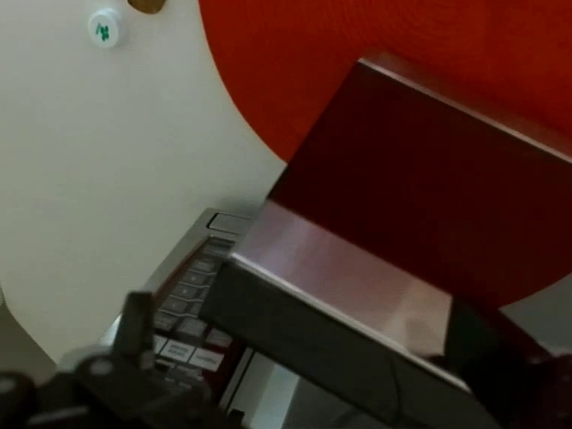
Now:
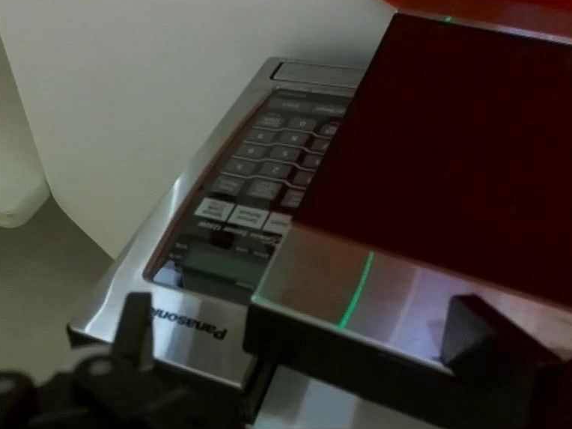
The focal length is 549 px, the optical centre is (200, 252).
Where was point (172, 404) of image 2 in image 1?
on the gripper
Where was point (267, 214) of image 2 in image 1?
[193, 349]
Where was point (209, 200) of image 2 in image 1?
hidden
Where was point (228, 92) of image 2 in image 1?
[173, 229]
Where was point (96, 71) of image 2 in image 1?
[58, 201]
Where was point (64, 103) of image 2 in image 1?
[26, 225]
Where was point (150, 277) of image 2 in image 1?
hidden
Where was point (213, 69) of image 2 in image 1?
[160, 209]
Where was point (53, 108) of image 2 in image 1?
[16, 228]
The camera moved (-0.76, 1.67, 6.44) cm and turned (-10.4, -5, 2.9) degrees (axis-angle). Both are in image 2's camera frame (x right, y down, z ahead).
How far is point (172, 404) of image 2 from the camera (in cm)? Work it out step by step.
Match in image 1: it moves with the camera, so can't triangulate
Estimated depth: about 9.6 cm
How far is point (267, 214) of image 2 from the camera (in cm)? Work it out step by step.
Match in image 1: (193, 349)
Lens distortion: small
Without the rotation = (193, 349) rotated by (10.4, 5, -2.9) degrees = (243, 247)
Disparity in y = 247 - 214 = 33 px
Pixels from centre = 247 - 252 = -5 px
Depth = (focal length * move down - pixels from centre * move ahead) / disparity = (549 * 1.67 - (-5) * 6.44) / 33 = (916.83 - (-32.2)) / 33 = 949.03 / 33 = 28.8 cm
